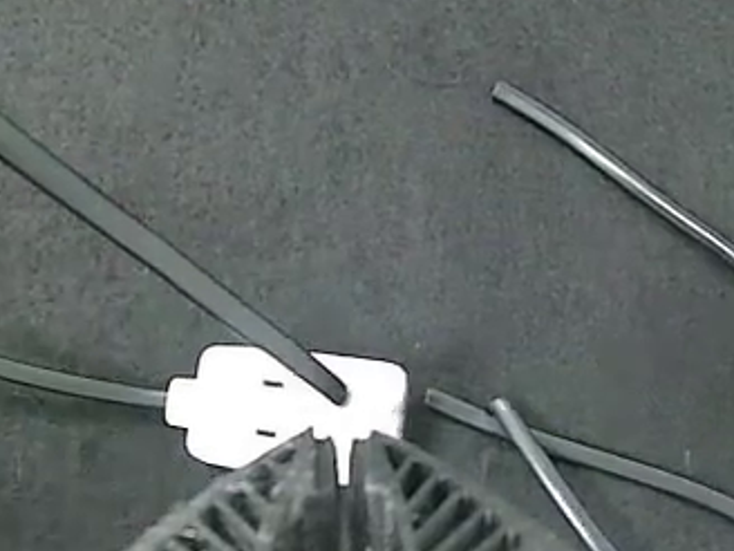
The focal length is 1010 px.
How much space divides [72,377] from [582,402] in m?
0.13

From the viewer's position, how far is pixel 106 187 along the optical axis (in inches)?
10.67

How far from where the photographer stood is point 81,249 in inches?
10.54

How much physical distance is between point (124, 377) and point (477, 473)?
9.3 centimetres

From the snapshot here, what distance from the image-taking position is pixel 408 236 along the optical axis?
0.27 meters

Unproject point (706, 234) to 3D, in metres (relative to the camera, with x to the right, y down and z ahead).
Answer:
(0.088, -0.011, 0.261)

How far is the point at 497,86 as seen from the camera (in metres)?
0.27

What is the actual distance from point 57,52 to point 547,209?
0.453 feet

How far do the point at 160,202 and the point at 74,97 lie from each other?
0.123 ft

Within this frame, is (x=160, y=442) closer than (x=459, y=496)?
No

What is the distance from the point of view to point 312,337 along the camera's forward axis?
0.856 feet

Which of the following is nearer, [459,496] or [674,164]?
[459,496]

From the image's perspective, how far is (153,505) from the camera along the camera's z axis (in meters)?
0.25

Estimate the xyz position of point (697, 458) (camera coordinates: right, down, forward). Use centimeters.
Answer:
(8.3, 4.6, 25.1)

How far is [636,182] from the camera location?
266 millimetres

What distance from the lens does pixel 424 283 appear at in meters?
0.26

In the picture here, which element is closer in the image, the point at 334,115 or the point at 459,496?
the point at 459,496

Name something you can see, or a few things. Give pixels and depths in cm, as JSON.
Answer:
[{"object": "white socket", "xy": [249, 406], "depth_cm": 24.0}]
